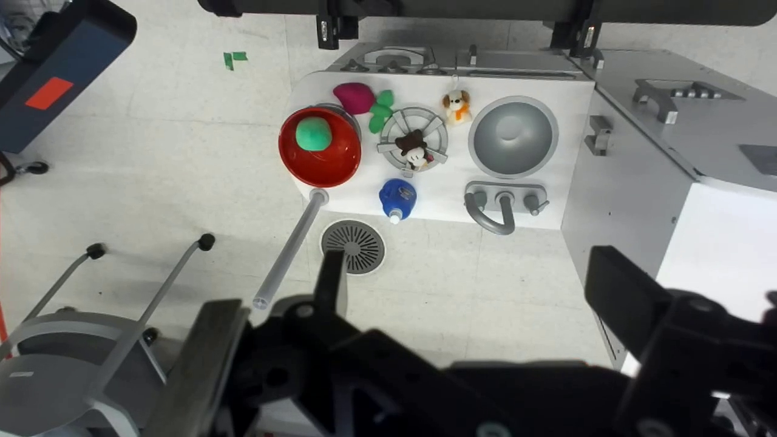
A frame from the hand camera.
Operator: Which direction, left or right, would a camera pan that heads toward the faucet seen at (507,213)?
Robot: right
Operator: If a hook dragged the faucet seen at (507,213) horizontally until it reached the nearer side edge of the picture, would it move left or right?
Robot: right
